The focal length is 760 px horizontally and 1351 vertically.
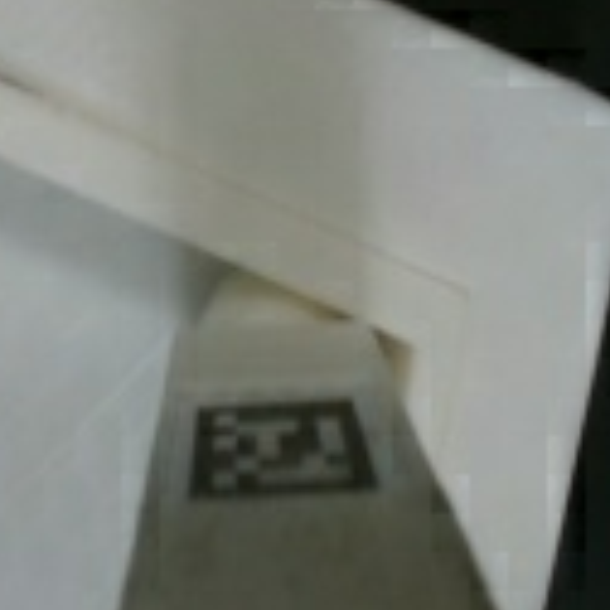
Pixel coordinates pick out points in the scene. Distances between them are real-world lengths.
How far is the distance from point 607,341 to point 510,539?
0.037 m

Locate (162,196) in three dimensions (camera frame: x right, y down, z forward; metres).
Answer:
(-0.023, -0.010, 0.120)

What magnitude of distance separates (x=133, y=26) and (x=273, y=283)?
0.102 ft

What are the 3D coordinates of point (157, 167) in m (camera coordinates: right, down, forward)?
(-0.023, -0.012, 0.119)

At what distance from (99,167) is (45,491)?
0.052 meters

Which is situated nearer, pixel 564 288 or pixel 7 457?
pixel 564 288

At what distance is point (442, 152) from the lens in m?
0.120

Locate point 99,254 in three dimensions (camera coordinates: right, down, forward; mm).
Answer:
(-40, -6, 146)

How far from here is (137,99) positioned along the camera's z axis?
0.386 feet

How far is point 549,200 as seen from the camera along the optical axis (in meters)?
0.122

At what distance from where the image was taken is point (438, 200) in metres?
0.121

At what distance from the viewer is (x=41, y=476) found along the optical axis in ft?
0.501

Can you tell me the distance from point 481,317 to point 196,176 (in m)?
0.047

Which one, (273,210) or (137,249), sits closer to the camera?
(273,210)

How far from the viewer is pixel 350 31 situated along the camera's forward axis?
11.7 centimetres

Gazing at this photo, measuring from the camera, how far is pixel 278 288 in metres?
0.115

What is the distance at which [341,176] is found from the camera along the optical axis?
0.120 metres

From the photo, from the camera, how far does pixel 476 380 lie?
4.93 inches

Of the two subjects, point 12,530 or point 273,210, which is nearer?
point 273,210

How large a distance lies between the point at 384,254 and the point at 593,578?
6.7 cm
